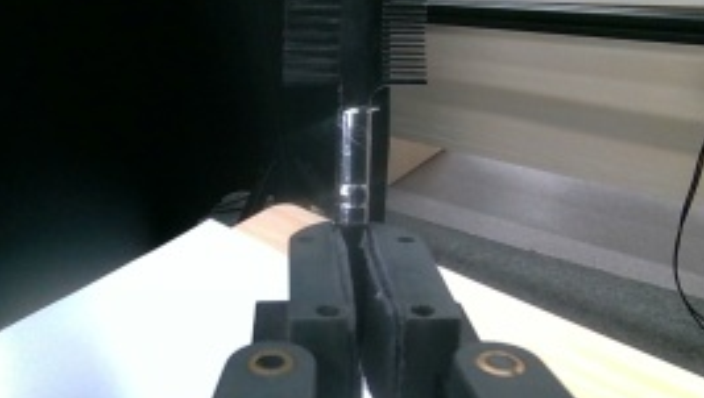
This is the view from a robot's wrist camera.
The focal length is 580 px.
Q: Does the camera see point column 167, row 22 at a greater distance than point column 135, row 322?
A: yes
Q: What's the range from the camera to point column 257, row 30? Reply in plain English.
A: About 131 centimetres from the camera.
Q: What's nearer the camera in this picture, point column 209, row 146 or point column 491, row 138? Reply in plain English.
A: The nearer one is point column 209, row 146.
Q: I'd like the distance from the camera to point column 180, row 386. Reply in plain English.
A: It's about 41 centimetres away.
Q: Depth estimate for point column 700, row 117, please. Reply in plain English.
A: About 124 centimetres.
Q: How much is the distance from point column 167, row 22 to point column 135, row 322? Reply in plain English.
A: Looks like 85 centimetres.
